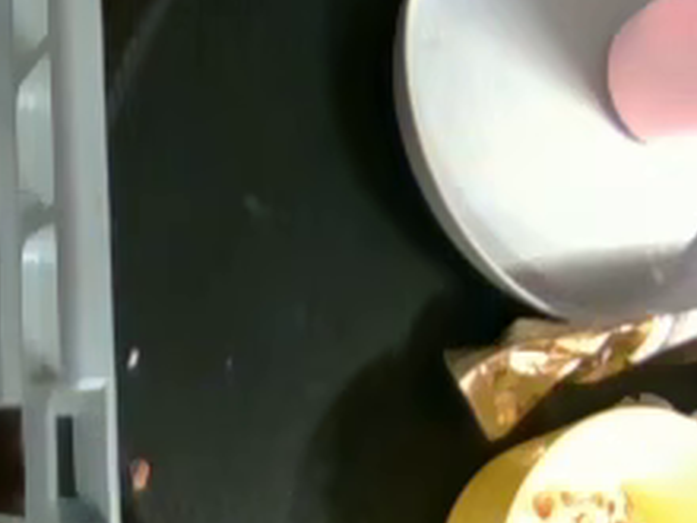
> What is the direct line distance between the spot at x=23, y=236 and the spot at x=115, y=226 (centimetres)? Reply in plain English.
Close to 8.1 cm.
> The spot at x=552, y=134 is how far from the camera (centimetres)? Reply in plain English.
Looks like 42.5 cm.
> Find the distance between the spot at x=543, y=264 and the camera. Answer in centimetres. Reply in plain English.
Roughly 41.2 cm.
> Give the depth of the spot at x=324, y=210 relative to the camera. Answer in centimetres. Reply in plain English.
Approximately 37.0 cm.
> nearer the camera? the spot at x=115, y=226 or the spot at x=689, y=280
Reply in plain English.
The spot at x=115, y=226 is the nearer one.
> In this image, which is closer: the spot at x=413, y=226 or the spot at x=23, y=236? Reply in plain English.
It looks like the spot at x=23, y=236 is nearer.
